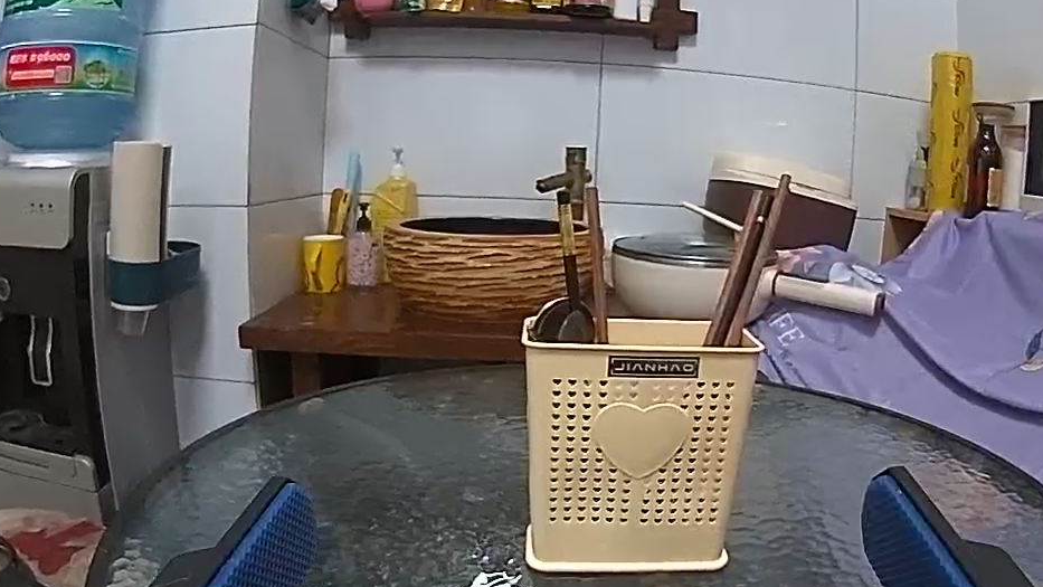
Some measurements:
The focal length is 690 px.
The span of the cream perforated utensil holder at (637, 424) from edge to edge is 5.1 inches.
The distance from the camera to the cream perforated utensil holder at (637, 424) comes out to 15.6 inches.
